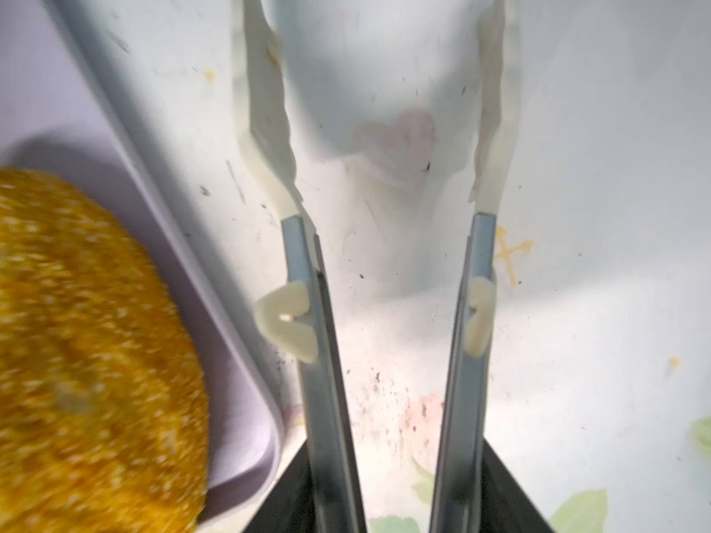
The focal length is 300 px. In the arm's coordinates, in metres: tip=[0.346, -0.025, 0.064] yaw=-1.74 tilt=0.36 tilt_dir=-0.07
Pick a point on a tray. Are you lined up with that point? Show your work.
Tray: pixel (34, 113)
Where the gripper would land: (391, 378)
Offset right in the picture ~ -0.151 m
Offset up in the picture ~ 0.113 m
Picture right, in the arm's axes = (cos(yaw), sin(yaw)) = (cos(-1.74), sin(-1.74)) = (-0.168, -0.986)
Picture up, in the arm's axes = (-sin(yaw), cos(yaw)) = (0.986, -0.168)
Move = offset right * picture right + offset up * picture up = -0.151 * (-0.168, -0.986) + 0.113 * (0.986, -0.168) = (0.137, 0.130) m
Target = tip + move = (0.346, -0.025) + (0.137, 0.130) = (0.483, 0.105) m
Length of the move = sqrt(0.137**2 + 0.130**2) = 0.189 m
Lined up (within 0.02 m)? 0.189 >= 0.02, so no
